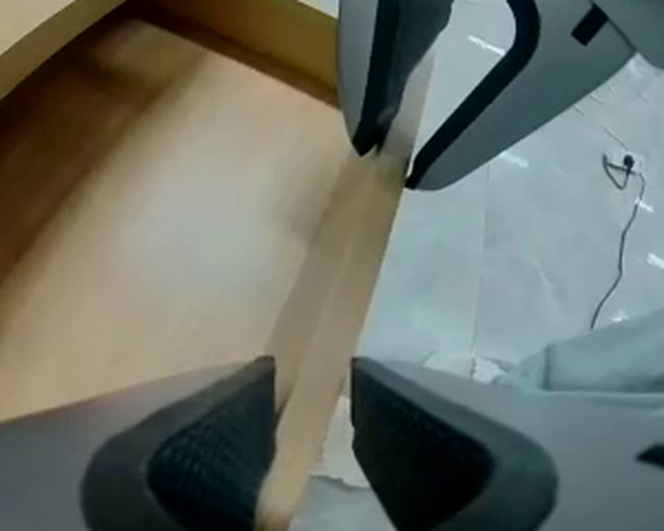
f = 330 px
- I want to know how far the point at [410, 133] is from the camera. Roughly is fine.
- About 15 cm
- I want to know how far the point at [552, 34] is from the camera. Roughly is fine.
- About 8 cm
- I want to know how far the point at [149, 341] is from the camera. Roughly is fine.
- About 16 cm
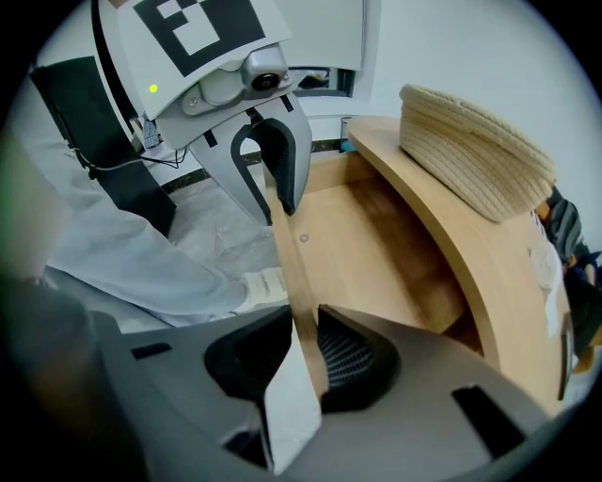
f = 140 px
- I want to know how far the point at [261, 253] is from the camera. Roughly is fine.
- About 59 cm
- I want to know how far the light wooden drawer at pixel [376, 254] is from the camera. Roughly is fine.
- About 18 cm
- I want to know how far the point at [213, 151] is from the camera. Roughly is fine.
- About 8 cm
